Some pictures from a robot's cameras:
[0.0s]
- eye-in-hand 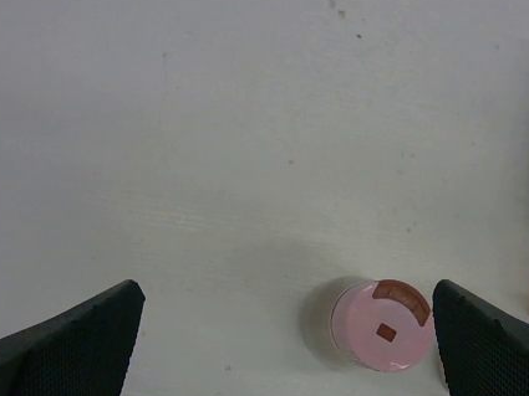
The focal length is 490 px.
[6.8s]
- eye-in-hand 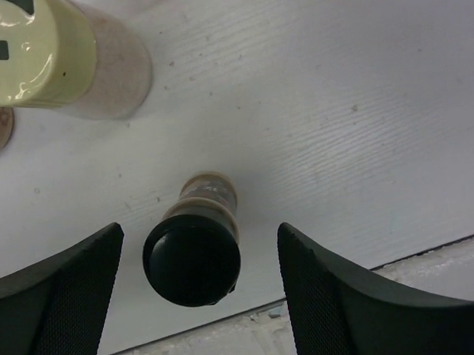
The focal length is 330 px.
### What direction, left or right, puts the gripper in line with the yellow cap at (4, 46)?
left

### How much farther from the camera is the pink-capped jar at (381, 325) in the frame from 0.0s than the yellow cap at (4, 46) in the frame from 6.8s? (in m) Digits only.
0.132

